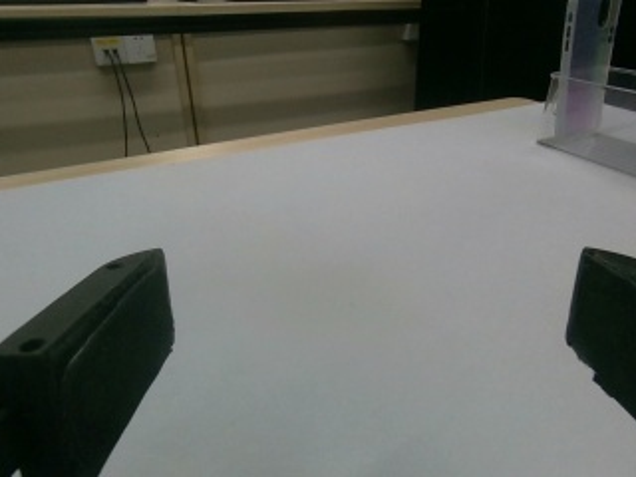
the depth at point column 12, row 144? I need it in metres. 1.228 metres
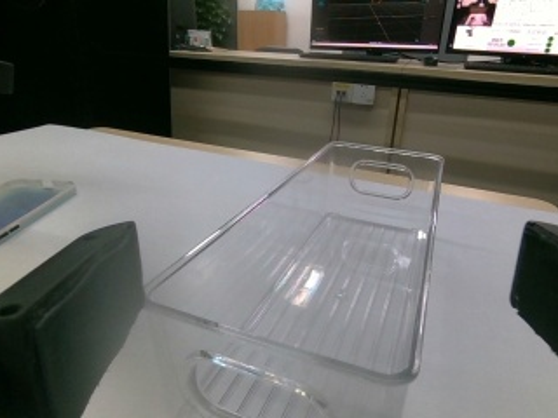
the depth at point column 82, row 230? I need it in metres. 0.335 metres
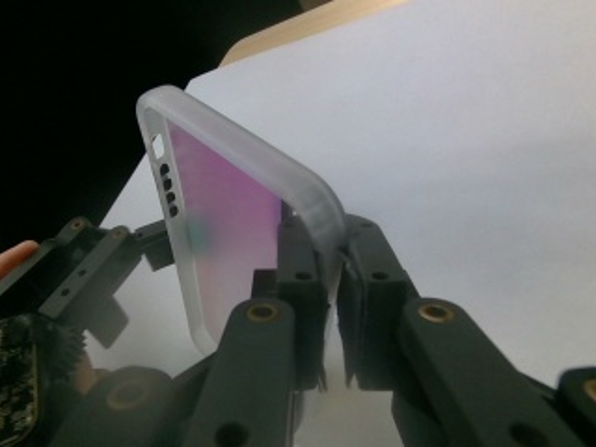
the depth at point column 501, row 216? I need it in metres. 0.196 metres
